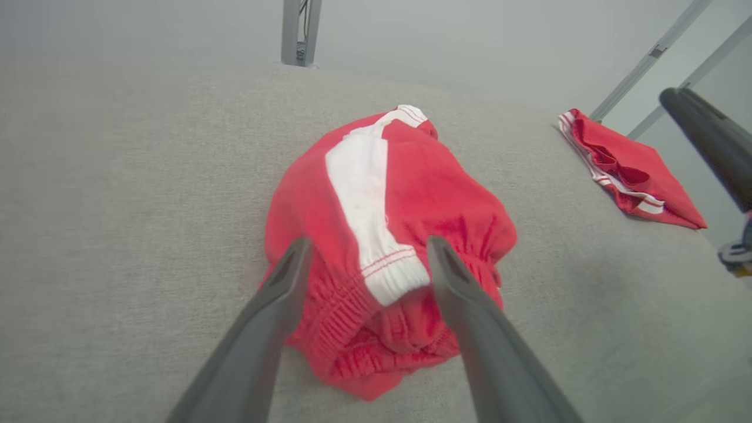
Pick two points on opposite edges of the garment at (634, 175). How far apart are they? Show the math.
True size ≈ 23.1 cm
Opposite edges: (572, 109), (680, 225)
Size in the image = sqrt((680 - 572)^2 + (225 - 109)^2) = 158 px
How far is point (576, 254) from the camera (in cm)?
28.4
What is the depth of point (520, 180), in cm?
33.1
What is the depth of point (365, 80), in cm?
39.0
